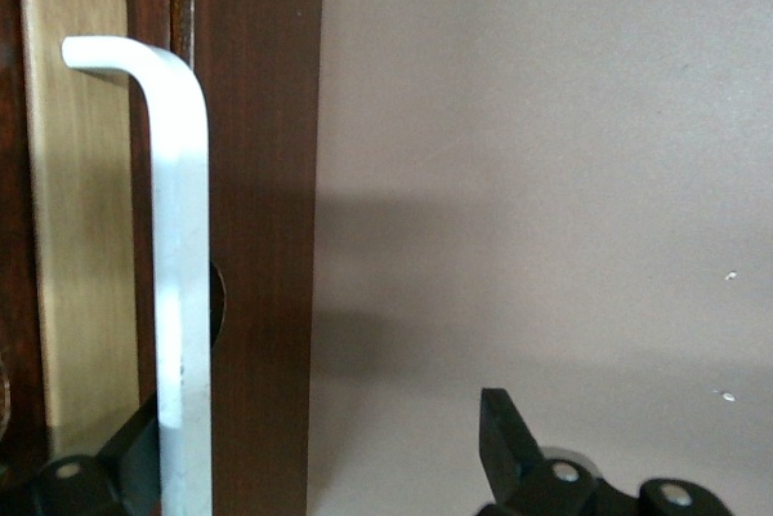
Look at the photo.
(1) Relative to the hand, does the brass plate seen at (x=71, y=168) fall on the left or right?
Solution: left
